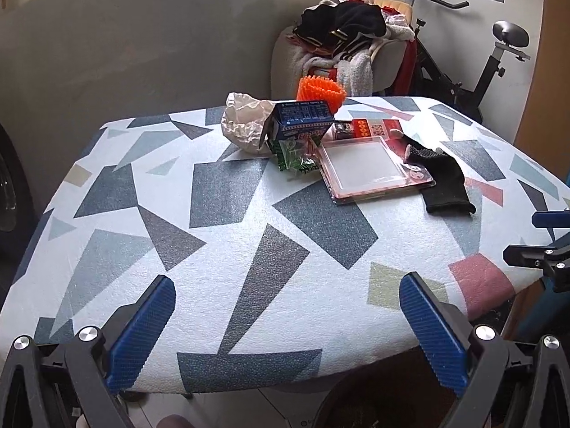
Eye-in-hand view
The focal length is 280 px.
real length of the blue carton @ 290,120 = 102 millimeters
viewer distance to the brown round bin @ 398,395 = 372 millimeters
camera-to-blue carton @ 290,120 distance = 377 millimeters
